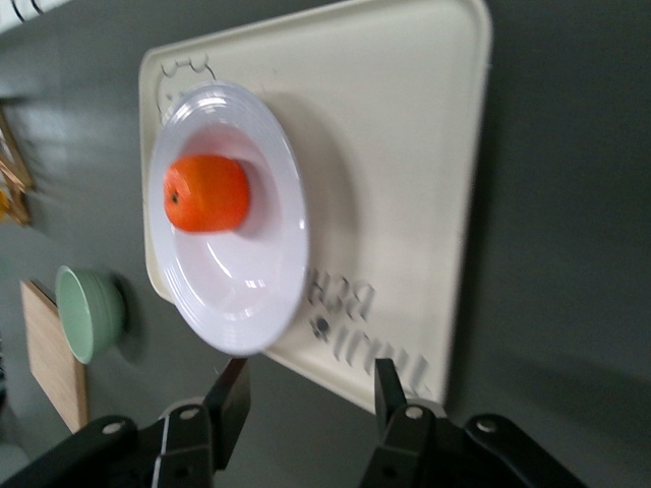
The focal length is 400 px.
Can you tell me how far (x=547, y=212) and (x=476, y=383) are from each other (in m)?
0.109

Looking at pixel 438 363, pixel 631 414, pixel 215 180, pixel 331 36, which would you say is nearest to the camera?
pixel 631 414

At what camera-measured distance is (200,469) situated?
87 millimetres

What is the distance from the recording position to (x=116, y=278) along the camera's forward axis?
0.572 m

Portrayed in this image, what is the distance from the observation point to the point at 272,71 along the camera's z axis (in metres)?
0.309

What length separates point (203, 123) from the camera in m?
0.338

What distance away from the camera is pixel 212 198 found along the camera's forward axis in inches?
12.13

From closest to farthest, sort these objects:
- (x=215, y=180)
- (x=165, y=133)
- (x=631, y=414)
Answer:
(x=631, y=414) → (x=215, y=180) → (x=165, y=133)

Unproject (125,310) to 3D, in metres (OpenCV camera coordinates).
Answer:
(-0.292, 0.094, 0.564)

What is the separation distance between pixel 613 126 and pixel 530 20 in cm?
6.7

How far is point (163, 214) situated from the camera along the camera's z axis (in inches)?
15.78

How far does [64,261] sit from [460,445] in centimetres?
80.9

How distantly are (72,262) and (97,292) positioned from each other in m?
0.220

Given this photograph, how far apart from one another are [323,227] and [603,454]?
0.210m

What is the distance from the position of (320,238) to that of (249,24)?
0.188 m

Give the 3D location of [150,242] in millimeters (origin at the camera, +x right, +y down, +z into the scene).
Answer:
(-214, -4, 471)

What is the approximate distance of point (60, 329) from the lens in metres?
0.768

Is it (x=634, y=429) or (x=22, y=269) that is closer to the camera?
(x=634, y=429)

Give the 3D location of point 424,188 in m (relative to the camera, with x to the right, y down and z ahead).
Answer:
(0.058, -0.035, 0.239)

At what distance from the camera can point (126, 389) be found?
60.2cm

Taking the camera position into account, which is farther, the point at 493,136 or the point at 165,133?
the point at 165,133

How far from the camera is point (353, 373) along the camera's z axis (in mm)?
291
